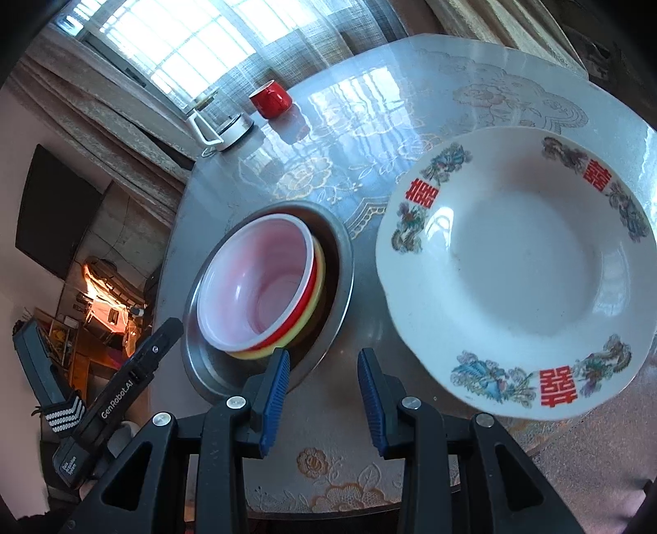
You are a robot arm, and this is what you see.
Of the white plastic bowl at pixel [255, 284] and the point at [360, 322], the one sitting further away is the white plastic bowl at pixel [255, 284].
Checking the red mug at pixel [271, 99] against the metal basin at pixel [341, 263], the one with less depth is the metal basin.
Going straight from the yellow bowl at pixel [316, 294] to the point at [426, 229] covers 0.084 m.
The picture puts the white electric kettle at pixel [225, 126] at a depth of 0.539 m.
